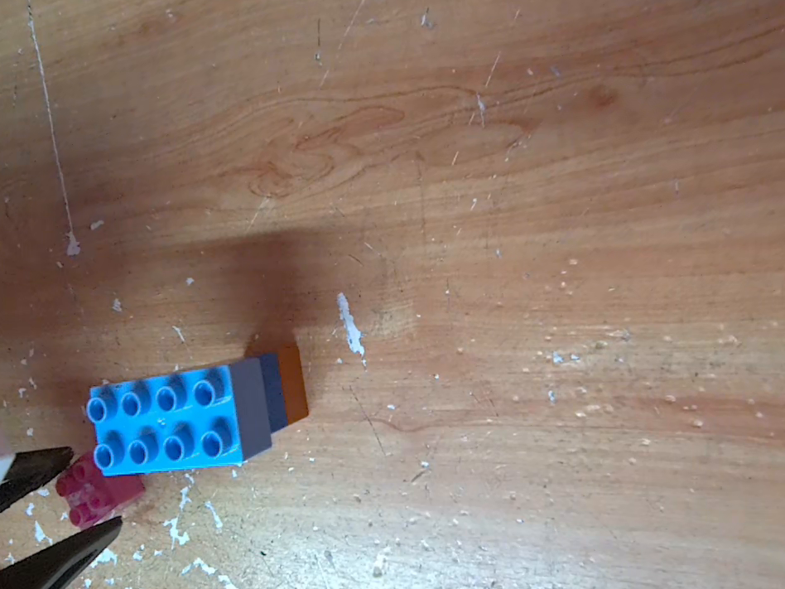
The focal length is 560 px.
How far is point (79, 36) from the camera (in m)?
0.305
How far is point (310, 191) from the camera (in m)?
0.260
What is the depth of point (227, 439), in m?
0.185
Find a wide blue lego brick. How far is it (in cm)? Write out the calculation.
Location: (182, 422)
Opposite edges: (97, 439), (268, 406)
Apparent size = sqrt((268 - 97)^2 + (439 - 406)^2) = 174 px
Physical size: about 6.5 cm
Distance from the camera = focal length * physical size / apparent size = 560 * 6.5 / 174 = 20.9 cm
